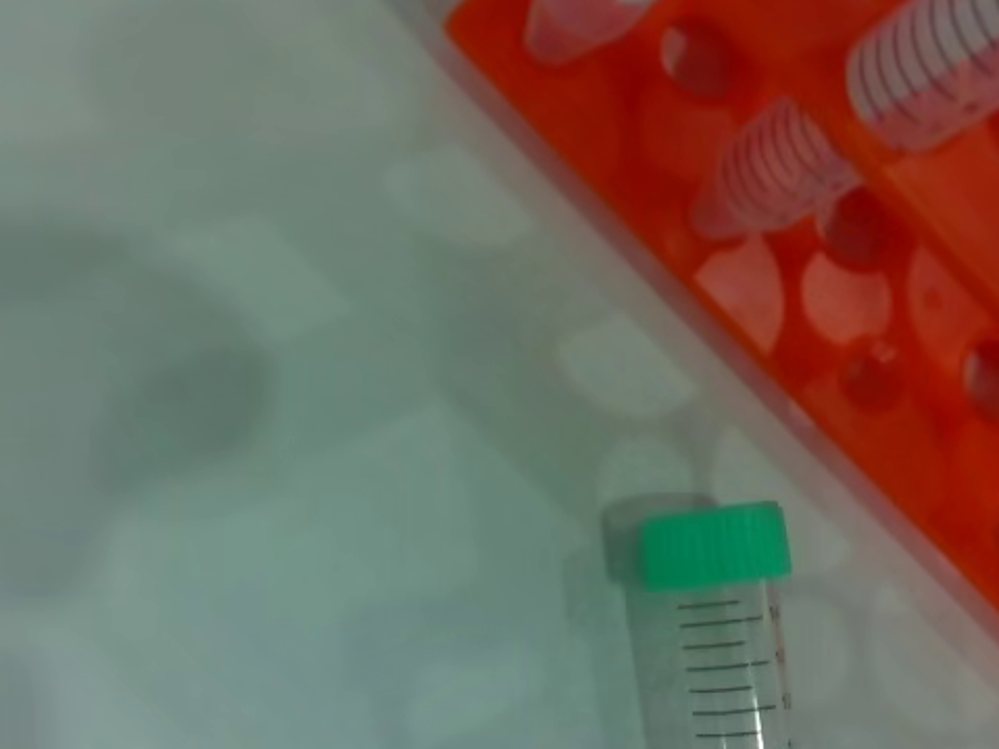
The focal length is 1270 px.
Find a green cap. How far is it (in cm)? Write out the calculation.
Location: (693, 551)
Edges: (641, 559), (785, 536)
Size in the image = √((785 - 641)² + (559 - 536)²) = 146 px
True size ≈ 2.1 cm
Distance = focal length × true size / size in the image = 1270 × 2.1 / 146 = 18.3 cm
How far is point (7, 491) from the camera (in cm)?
16.8
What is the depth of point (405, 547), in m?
0.185
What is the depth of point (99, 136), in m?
0.177
